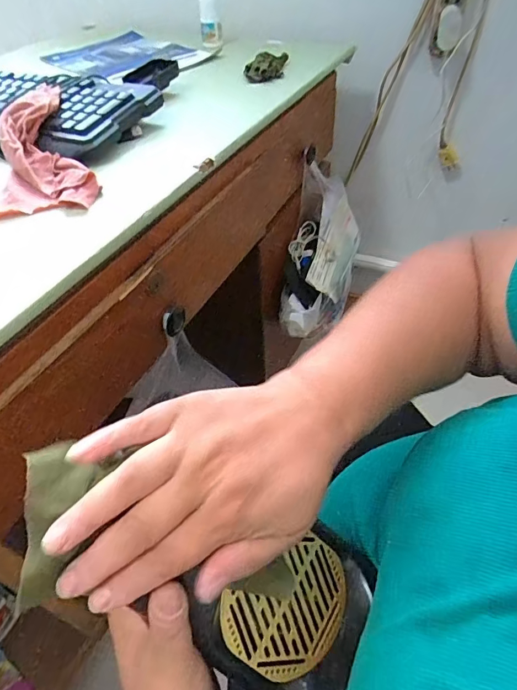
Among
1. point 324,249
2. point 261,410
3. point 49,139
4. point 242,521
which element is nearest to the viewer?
point 242,521

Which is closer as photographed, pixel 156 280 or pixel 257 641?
pixel 257 641

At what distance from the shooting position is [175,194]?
450mm

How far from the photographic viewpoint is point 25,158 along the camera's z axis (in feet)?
1.525

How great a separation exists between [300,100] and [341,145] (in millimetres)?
454

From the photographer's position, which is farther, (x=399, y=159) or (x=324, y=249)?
(x=399, y=159)

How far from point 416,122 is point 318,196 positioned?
0.929ft

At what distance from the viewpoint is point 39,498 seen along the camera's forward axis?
220 mm

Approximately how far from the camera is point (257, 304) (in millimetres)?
863

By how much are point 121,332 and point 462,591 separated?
0.365 metres

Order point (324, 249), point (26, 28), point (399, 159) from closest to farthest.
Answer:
1. point (324, 249)
2. point (399, 159)
3. point (26, 28)

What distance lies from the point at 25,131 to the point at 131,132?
0.370 ft

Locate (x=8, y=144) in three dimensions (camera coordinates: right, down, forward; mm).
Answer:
(-265, -212, 455)

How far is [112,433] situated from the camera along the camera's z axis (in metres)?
0.229

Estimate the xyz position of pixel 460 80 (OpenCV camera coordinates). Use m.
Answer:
(0.357, -0.469, 0.768)

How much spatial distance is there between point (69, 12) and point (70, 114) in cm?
113.6

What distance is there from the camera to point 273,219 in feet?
2.414

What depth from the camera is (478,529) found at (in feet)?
0.832

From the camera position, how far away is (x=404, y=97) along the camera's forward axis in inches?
34.08

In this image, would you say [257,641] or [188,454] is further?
[257,641]

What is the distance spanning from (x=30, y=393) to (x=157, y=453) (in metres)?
0.206

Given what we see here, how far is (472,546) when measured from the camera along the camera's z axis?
0.248 m

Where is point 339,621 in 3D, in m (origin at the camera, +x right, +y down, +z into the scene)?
(0.054, 0.184, 0.294)
